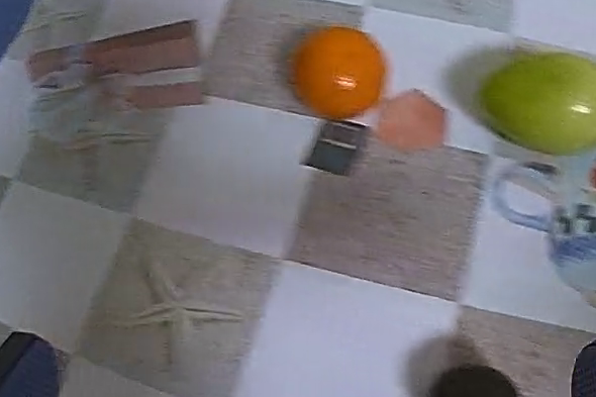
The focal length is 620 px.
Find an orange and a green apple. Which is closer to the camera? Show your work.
Orange: pixel (340, 67), depth ≈ 23.6 cm
Green apple: pixel (554, 103), depth ≈ 21.4 cm
Compare the depths: 21.4 < 23.6
Closer to the camera: green apple
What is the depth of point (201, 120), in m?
0.267
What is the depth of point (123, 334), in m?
0.225
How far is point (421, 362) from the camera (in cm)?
20.7
